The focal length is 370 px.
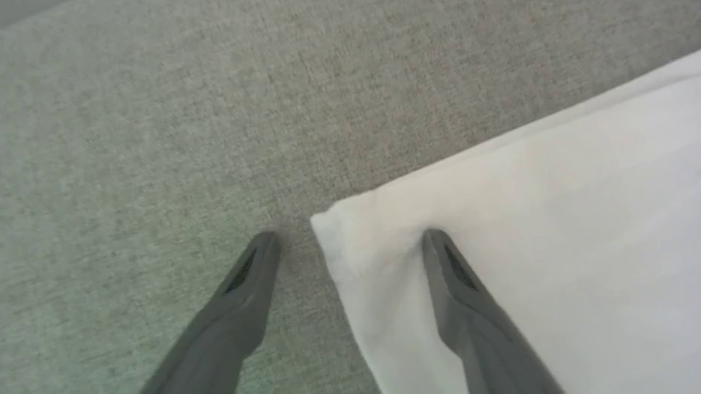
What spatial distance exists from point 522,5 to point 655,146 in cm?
5.8

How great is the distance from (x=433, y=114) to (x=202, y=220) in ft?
0.240

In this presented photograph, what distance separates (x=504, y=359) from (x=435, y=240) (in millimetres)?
35

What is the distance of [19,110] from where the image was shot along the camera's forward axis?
114 mm

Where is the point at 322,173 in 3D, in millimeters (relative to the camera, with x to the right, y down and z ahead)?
(-8, -7, 106)

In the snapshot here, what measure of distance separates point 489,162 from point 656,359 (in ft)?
0.224

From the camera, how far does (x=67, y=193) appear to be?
10.9 centimetres

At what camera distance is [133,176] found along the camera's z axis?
0.109m

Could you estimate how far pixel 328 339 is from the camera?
0.330ft

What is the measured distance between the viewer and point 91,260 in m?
0.106

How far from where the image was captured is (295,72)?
0.366 feet

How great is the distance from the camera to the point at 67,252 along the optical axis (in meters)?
0.107

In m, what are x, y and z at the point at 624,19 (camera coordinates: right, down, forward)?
(0.086, -0.056, 0.110)

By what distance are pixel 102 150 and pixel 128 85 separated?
21 mm

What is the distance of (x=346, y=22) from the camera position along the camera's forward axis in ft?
0.371

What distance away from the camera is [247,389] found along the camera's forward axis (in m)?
0.101

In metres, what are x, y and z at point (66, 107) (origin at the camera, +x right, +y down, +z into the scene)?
(-0.087, -0.027, 0.113)
